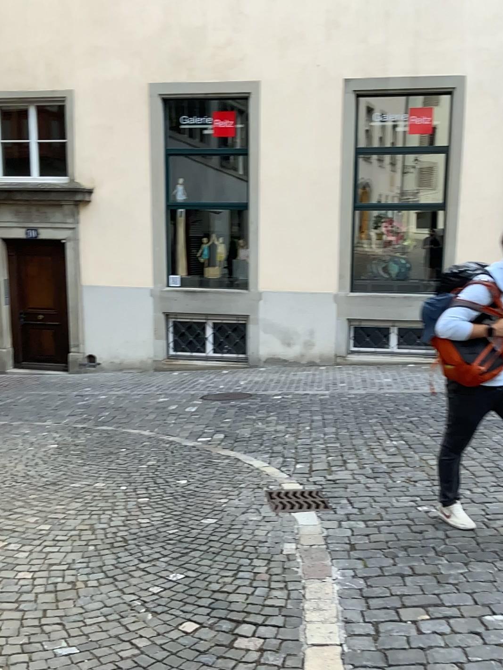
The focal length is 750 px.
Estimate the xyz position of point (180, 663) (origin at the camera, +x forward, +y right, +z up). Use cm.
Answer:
(278, -26, -123)

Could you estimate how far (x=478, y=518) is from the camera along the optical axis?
14.0ft

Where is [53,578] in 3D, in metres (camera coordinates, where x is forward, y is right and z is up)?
(3.59, -0.94, -1.16)

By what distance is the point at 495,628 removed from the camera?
297cm

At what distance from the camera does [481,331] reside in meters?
3.87

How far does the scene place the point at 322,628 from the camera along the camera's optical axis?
305 cm

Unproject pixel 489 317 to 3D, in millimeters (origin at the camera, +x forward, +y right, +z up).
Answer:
(3872, 1235, 95)

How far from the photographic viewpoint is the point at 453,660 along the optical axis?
2728mm

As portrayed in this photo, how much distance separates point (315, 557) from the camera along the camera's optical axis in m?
3.86

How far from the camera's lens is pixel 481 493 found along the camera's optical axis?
4710 millimetres

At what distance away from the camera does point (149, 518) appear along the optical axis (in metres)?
4.51

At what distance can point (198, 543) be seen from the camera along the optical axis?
409cm
